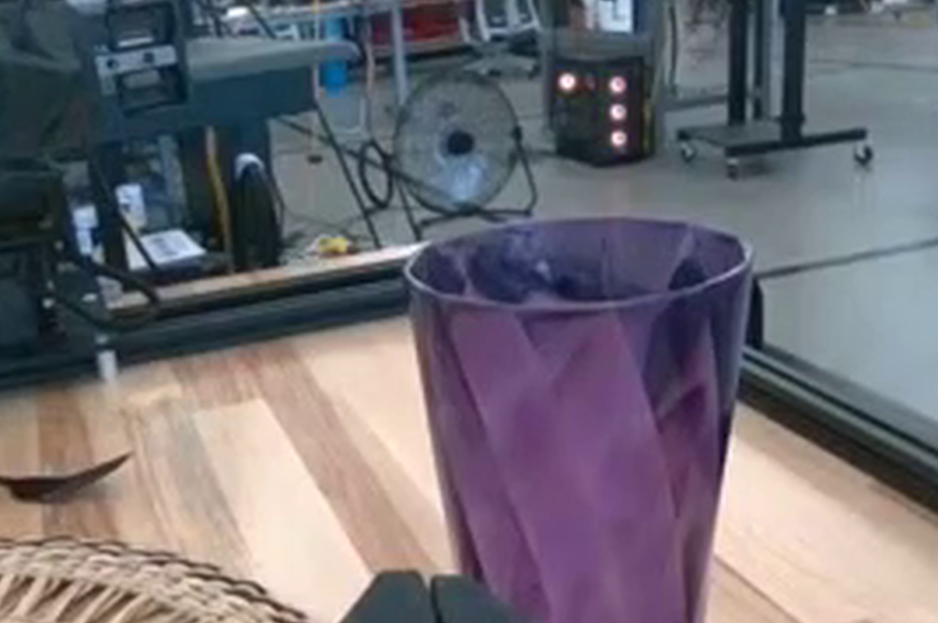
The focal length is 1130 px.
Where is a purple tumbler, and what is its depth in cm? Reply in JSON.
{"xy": [579, 313], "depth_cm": 26.2}
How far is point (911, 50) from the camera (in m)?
6.09
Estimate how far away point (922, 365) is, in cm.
290.8
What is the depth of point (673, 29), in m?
5.16
